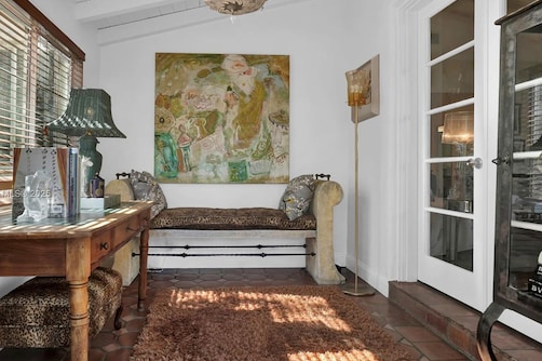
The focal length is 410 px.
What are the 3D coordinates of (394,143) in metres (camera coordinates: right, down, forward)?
(0.97, -0.29, 3.26)

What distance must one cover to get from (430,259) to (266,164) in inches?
80.0

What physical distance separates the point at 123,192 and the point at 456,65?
2.79 meters

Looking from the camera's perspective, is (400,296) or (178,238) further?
(178,238)

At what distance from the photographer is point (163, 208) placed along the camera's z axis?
390 cm

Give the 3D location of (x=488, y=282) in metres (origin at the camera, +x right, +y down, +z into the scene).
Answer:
(1.21, 0.57, 2.28)

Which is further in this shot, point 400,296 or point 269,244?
point 269,244

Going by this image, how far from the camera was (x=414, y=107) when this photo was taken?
321cm

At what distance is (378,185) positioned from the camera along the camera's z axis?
3538 millimetres

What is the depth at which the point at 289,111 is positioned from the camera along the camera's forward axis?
448 centimetres

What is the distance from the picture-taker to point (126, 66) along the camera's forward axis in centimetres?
435

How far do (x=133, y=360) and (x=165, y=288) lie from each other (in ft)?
4.74

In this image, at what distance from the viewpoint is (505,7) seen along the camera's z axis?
7.30ft

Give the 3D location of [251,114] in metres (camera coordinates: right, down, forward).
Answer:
(-0.22, -0.71, 4.41)

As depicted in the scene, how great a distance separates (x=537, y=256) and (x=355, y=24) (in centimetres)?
346

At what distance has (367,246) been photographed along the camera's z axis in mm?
3744

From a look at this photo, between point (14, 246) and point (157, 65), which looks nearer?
point (14, 246)

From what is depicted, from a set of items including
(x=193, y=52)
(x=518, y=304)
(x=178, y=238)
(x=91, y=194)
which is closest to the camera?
(x=518, y=304)

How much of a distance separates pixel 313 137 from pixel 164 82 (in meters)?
1.71

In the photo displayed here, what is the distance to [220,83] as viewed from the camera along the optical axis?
4.40 meters

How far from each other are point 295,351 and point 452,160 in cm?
160

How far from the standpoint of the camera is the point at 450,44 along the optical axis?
110 inches

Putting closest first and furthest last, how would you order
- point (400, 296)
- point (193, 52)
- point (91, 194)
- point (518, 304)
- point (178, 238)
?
point (518, 304) → point (91, 194) → point (400, 296) → point (178, 238) → point (193, 52)
